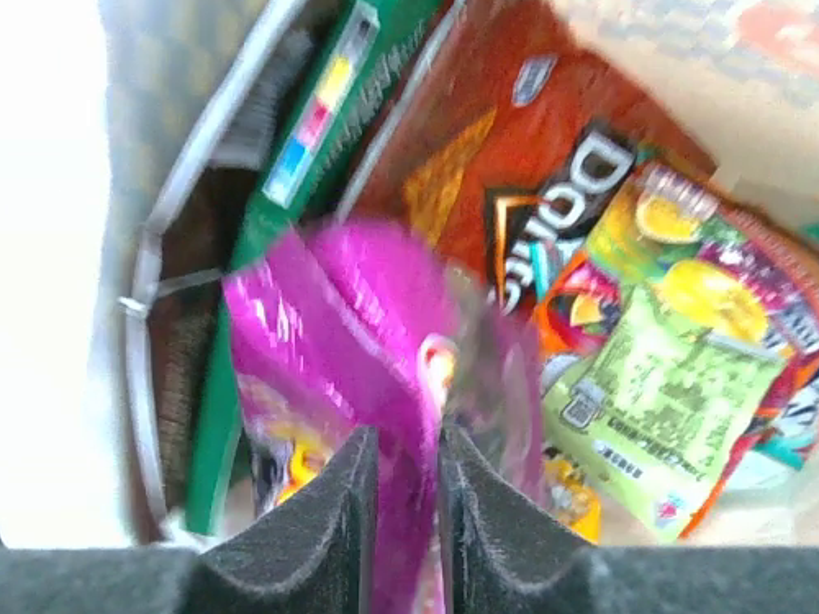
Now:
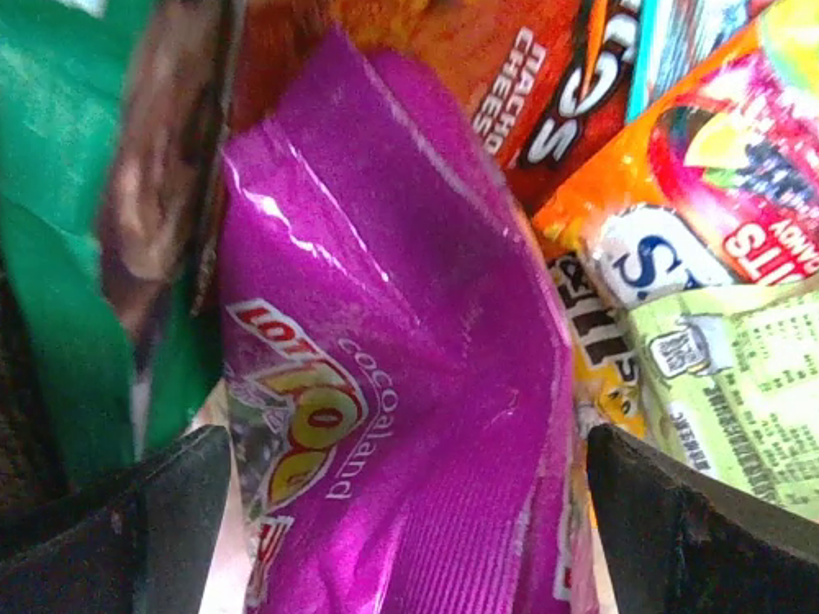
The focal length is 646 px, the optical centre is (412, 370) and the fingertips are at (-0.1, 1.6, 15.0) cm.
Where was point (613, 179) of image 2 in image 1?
[537, 345]
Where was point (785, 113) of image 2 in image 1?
[613, 287]
